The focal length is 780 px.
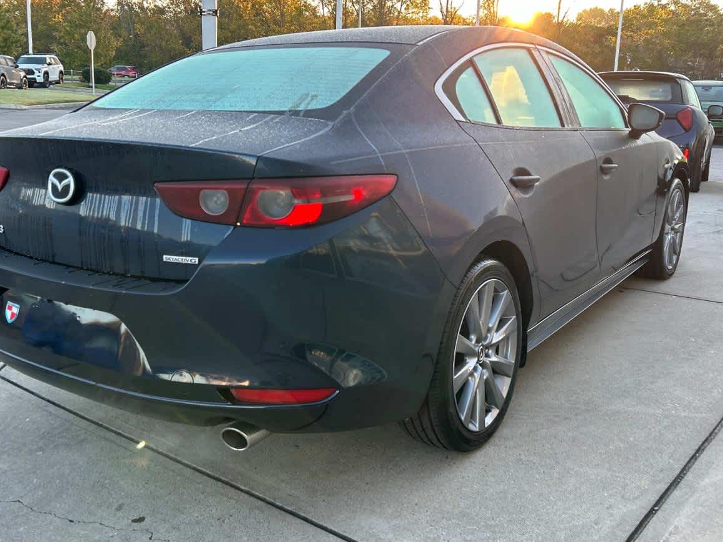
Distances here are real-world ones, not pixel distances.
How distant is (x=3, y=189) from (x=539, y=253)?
205cm

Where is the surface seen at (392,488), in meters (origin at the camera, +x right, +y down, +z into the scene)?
(0.11, 0.75, 2.72)

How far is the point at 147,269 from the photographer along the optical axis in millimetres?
2271

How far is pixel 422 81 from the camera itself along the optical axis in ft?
9.06

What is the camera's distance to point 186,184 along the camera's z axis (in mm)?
2183

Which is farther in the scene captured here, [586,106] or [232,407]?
[586,106]

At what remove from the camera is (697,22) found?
185 feet

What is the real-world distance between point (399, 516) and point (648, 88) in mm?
8557

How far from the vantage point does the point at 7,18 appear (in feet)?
166

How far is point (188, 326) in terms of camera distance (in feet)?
7.21

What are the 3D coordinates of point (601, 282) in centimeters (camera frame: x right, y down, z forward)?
(124, 6, 407)

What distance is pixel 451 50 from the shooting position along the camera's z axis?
2984 millimetres

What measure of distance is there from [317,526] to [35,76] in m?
39.7

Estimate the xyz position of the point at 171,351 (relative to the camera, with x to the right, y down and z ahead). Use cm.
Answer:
(-55, 23, 224)

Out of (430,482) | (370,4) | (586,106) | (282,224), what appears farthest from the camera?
(370,4)

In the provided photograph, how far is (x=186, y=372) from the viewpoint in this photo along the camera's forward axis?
2238 millimetres

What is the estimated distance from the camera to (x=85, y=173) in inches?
93.1

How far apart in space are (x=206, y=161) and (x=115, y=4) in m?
61.0

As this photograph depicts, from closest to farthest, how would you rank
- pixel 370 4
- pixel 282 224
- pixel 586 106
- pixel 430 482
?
pixel 282 224
pixel 430 482
pixel 586 106
pixel 370 4

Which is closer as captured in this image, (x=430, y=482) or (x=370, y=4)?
(x=430, y=482)

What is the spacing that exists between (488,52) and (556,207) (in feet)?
2.34

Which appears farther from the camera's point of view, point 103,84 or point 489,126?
point 103,84

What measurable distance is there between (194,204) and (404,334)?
0.75 metres
